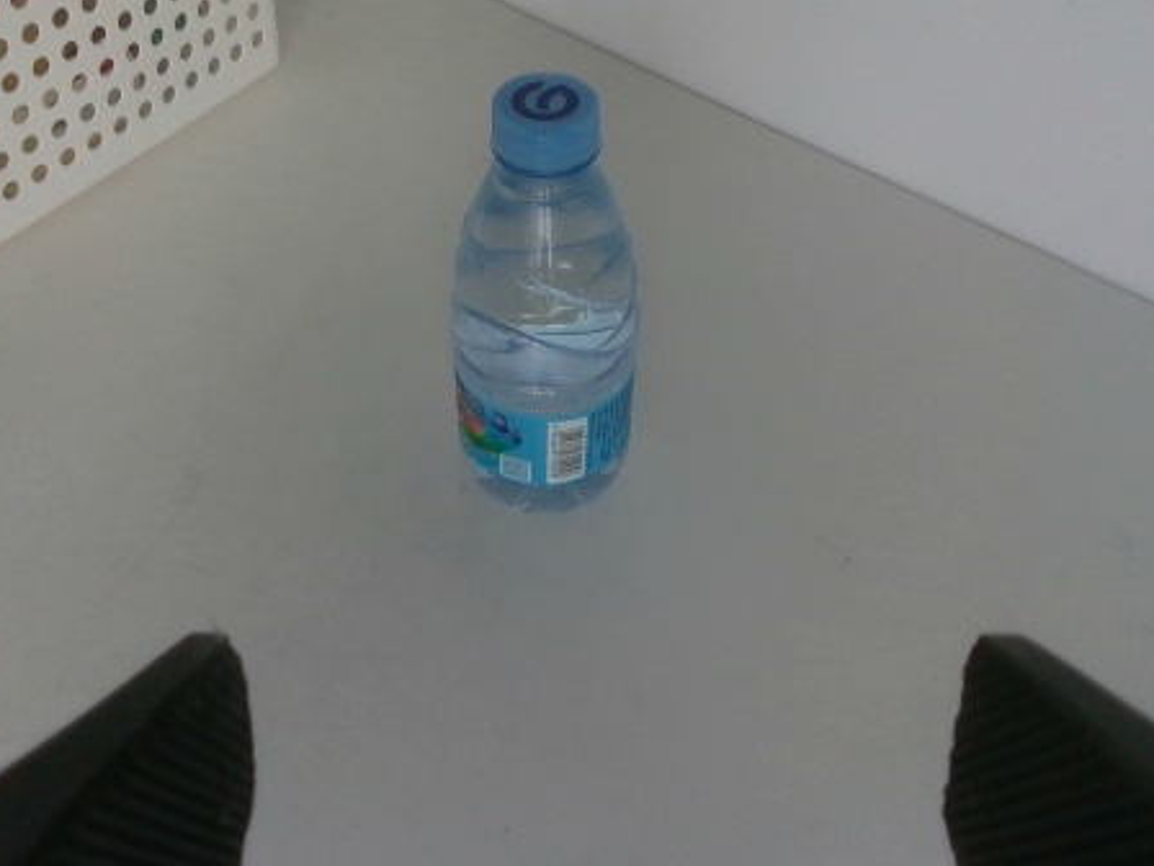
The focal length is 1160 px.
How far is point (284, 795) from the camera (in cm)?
36.2
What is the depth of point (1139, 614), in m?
0.41
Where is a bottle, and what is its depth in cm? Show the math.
Location: (542, 264)
Edges: (454, 292), (634, 292)
Span in pixels = 634 − 454 = 180 px
True span ≈ 5.8 cm
Depth = focal length × true span / span in pixels = 1160 × 5.8 / 180 = 37.4 cm
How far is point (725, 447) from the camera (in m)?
0.46
